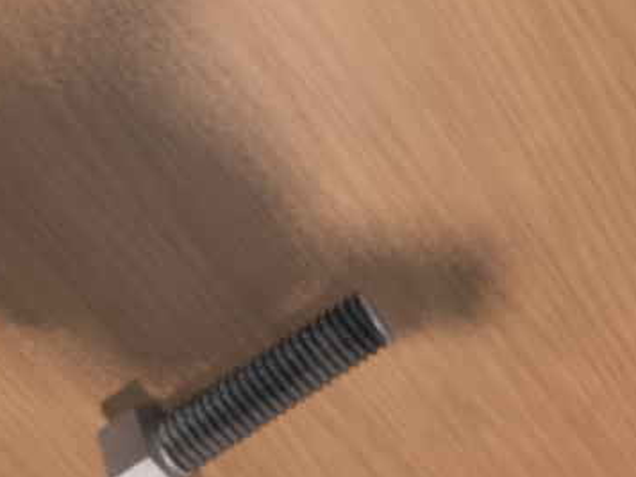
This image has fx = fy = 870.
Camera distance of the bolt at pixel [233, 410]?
19.8 centimetres

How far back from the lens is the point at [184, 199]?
20.0 centimetres

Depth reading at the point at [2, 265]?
20.0 centimetres

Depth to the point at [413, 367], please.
22.1 centimetres

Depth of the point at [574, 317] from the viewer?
22.1 centimetres

